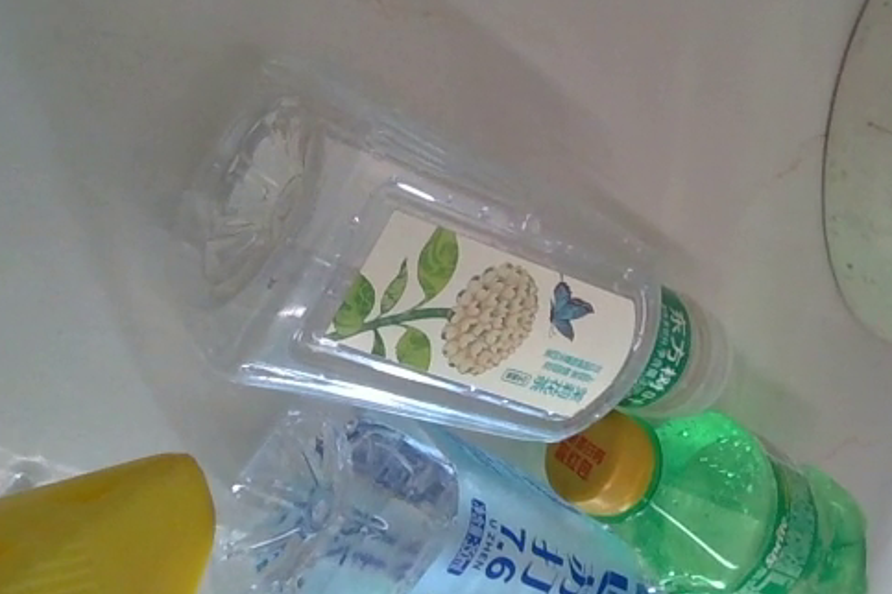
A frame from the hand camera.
the green bottle at (743, 530) left/right from fingers = 6 cm to the right
forward TCP travel left to the green bottle at (743, 530) = 9 cm
TCP vertical move in camera frame for the green bottle at (743, 530) = down
